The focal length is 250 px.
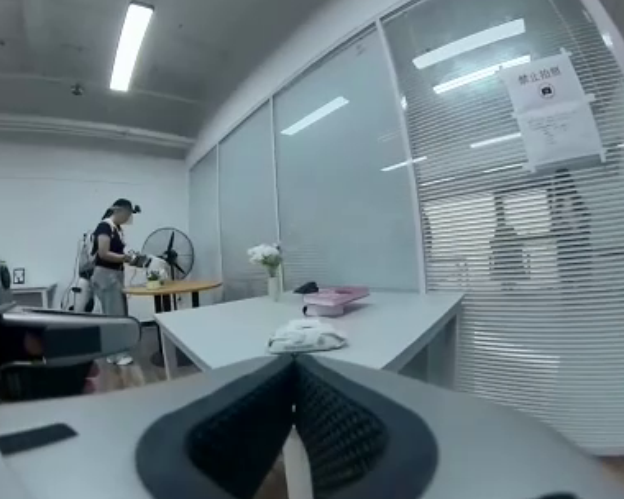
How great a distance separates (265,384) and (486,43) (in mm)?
1533

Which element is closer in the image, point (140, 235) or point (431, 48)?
point (431, 48)

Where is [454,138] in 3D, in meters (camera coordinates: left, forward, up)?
(-0.678, 1.029, 0.515)

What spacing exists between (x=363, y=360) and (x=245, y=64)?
120.78 inches

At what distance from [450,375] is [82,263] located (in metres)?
3.09

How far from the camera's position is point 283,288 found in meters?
1.96

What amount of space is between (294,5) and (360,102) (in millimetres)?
1487

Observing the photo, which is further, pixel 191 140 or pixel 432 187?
pixel 191 140

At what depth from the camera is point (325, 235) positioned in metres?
1.63

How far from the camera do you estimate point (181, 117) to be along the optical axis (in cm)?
351.1

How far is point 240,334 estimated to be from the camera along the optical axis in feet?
2.51

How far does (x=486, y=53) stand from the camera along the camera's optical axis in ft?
2.77

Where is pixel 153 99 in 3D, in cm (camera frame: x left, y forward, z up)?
(237.4, 294.3, 225.5)

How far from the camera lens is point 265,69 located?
2058mm

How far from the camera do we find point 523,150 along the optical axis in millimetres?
826

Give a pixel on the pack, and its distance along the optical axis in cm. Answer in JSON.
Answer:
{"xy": [304, 337], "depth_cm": 58.8}

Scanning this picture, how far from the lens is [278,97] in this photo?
1.94 metres

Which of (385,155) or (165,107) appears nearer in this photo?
(385,155)
